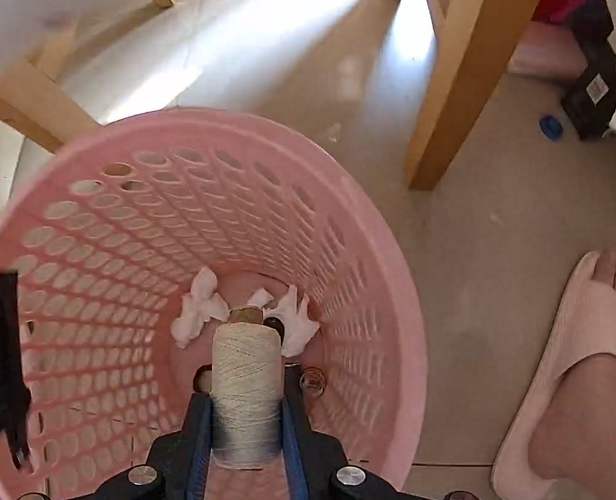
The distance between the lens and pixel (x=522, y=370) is 32.0 centimeters.
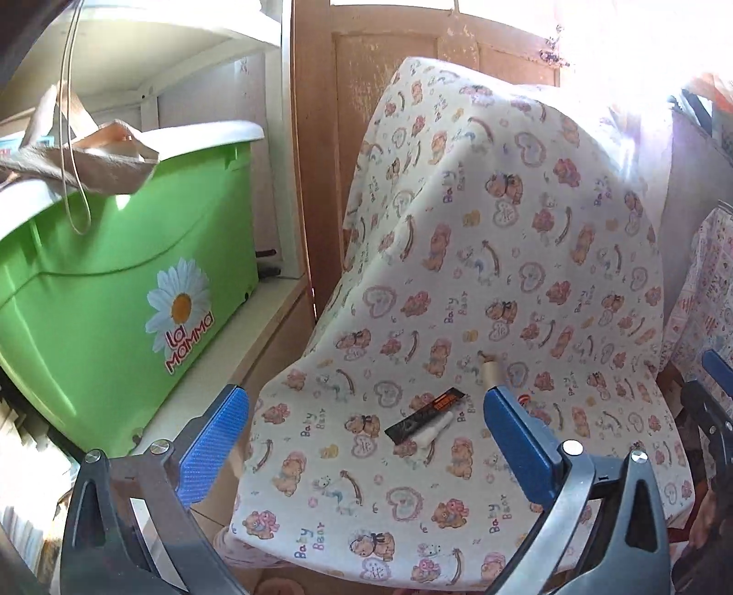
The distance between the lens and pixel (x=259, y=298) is 44.3 centimeters.
